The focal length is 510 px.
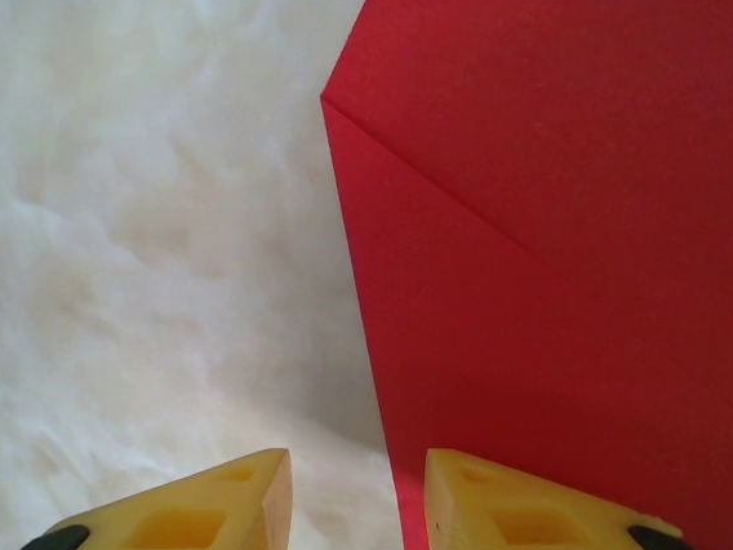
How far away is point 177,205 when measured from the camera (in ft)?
0.356

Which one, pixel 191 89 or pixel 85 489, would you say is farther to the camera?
pixel 85 489

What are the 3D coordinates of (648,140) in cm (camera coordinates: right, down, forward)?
(3.9, -1.9, 7.1)

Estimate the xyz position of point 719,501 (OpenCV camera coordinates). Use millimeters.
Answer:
(51, 33, 74)

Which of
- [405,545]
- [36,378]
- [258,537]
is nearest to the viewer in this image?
[258,537]

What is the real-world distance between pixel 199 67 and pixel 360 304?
0.057 metres

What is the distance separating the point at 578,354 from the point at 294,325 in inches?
2.08

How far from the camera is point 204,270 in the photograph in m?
0.109

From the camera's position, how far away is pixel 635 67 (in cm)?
7.0

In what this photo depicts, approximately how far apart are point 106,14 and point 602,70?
0.099 m

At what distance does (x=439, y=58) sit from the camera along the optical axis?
8.1 centimetres

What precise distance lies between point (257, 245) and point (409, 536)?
6.6 centimetres

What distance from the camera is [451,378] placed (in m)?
0.089

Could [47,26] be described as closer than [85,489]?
Yes

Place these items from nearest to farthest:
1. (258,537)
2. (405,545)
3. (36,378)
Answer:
(258,537)
(405,545)
(36,378)

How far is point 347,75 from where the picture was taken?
8.8 cm

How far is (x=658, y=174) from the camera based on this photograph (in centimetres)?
7.2

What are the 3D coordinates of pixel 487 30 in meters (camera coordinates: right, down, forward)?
(0.018, -0.037, 0.078)

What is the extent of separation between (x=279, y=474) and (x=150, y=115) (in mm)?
78

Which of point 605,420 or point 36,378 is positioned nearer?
point 605,420

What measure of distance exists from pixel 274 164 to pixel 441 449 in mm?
61

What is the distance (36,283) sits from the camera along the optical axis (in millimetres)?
132

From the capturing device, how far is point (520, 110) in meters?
0.077
